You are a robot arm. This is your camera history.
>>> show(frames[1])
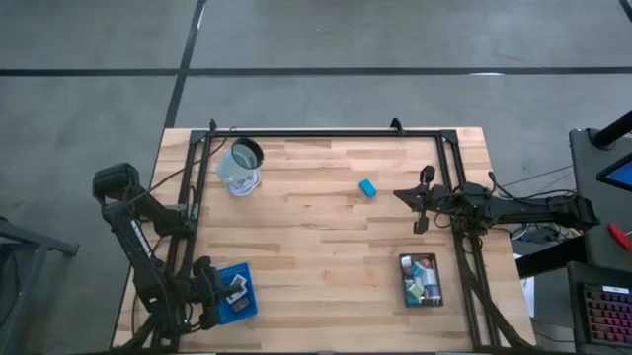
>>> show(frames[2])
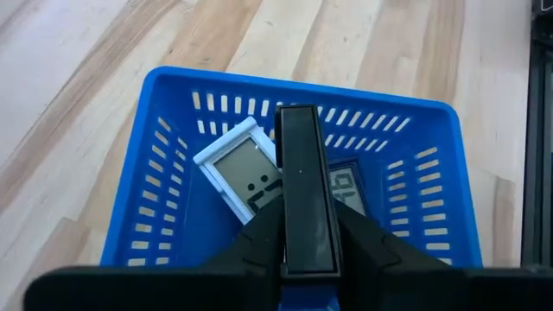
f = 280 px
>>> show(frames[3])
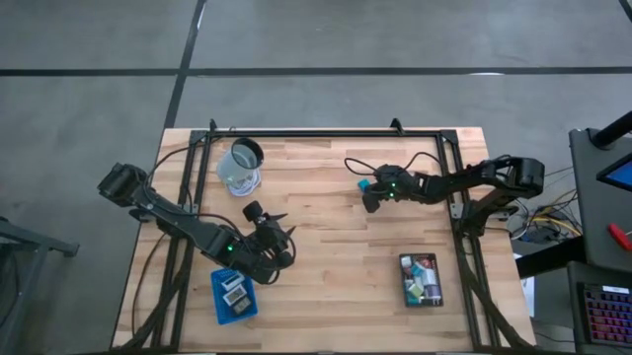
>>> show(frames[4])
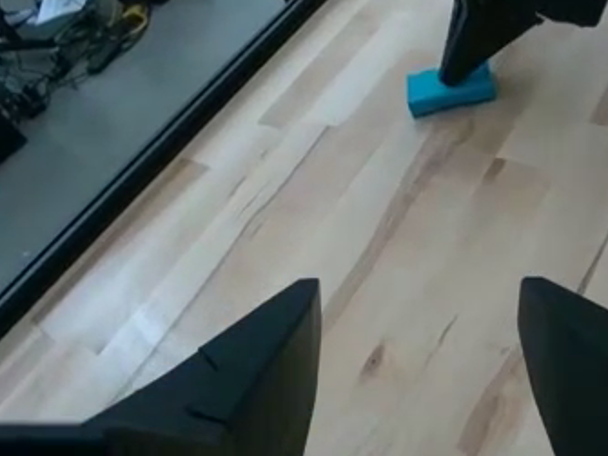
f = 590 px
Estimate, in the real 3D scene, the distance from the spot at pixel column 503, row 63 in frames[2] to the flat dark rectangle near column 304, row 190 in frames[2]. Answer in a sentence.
It's about 9.7 in.
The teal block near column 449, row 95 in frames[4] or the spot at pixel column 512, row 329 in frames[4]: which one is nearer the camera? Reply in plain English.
The spot at pixel column 512, row 329 in frames[4], I think.
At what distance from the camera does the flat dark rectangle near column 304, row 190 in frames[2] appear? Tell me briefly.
Somewhere near 3.5 in.
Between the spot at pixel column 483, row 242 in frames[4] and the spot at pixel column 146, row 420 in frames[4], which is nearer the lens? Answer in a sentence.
The spot at pixel column 146, row 420 in frames[4] is closest.
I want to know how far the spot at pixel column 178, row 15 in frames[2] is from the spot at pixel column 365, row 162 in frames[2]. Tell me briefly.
Looks like 6.6 in.
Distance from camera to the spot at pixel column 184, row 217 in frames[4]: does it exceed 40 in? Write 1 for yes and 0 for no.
0
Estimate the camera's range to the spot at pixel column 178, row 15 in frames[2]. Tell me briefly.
Estimated at 7.9 in.
